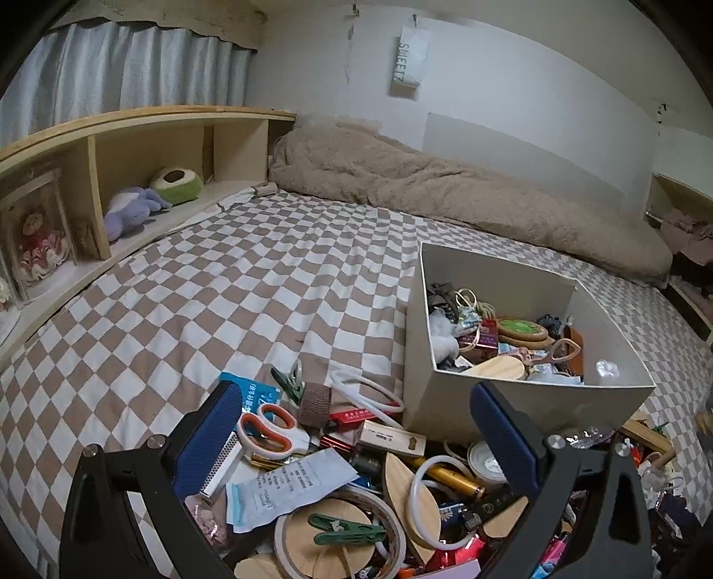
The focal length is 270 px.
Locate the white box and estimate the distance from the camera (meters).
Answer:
(526, 401), 0.179 meters

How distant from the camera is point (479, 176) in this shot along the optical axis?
2.933ft

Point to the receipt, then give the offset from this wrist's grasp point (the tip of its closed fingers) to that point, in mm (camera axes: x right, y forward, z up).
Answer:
(285, 488), offset (-46, 22, -91)

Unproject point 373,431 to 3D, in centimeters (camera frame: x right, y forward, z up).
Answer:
(1.6, 19.6, -9.8)

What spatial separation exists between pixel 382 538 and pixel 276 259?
0.47m

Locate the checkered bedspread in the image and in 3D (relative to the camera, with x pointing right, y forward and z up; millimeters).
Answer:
[223,290], at (-202, 391, 23)

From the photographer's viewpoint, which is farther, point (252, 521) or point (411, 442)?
point (411, 442)

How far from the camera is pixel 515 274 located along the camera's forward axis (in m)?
0.38

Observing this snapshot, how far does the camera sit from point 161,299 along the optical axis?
0.34m

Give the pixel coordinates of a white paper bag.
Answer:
(408, 63)

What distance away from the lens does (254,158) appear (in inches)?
33.83

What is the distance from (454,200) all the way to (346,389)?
0.81 metres

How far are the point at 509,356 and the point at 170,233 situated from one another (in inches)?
26.35

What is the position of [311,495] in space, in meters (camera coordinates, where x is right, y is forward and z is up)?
(-0.027, 0.142, -0.121)

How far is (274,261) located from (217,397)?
430 mm

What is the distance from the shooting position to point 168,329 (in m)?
0.29

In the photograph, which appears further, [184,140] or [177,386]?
[184,140]

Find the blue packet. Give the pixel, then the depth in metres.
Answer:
(256, 399), 0.245 metres

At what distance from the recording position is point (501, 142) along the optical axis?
924 mm

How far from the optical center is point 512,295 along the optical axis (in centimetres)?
40.0

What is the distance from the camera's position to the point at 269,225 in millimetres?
626

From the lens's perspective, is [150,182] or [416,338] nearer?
[416,338]
